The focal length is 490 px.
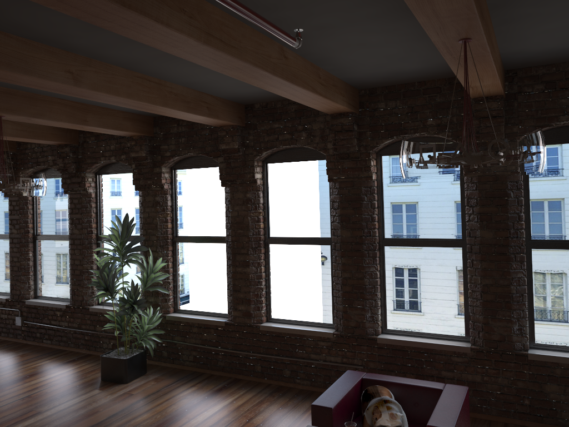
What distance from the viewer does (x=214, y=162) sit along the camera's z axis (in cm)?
652

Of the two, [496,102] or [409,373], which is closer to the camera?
[496,102]

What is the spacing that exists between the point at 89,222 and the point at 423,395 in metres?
5.42

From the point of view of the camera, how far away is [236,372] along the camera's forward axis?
6.16m

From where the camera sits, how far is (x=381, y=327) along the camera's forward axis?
18.0ft

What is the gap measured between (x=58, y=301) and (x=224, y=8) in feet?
21.2

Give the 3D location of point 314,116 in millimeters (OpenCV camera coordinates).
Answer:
(341, -852, 5649)

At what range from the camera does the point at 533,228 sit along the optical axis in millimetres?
4829

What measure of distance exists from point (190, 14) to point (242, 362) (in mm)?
4587

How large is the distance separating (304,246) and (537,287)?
2.50 m

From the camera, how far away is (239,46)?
3232 millimetres

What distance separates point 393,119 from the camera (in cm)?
523

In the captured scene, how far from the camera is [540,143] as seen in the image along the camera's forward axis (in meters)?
2.64

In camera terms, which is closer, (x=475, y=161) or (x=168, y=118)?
(x=475, y=161)

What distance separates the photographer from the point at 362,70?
461cm

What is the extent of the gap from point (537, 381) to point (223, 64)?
407 cm

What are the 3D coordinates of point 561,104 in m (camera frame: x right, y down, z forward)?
(2.54, -0.79, 4.52)

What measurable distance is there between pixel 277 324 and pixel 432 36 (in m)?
4.15

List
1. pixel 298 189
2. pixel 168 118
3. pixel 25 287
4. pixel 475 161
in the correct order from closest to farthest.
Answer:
1. pixel 475 161
2. pixel 298 189
3. pixel 168 118
4. pixel 25 287

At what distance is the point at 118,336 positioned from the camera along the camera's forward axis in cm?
705

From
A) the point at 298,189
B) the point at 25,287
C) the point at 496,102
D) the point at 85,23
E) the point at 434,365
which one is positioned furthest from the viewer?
the point at 25,287

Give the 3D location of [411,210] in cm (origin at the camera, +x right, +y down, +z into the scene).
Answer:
(139, 22, 537)

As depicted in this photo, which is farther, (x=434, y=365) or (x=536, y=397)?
(x=434, y=365)
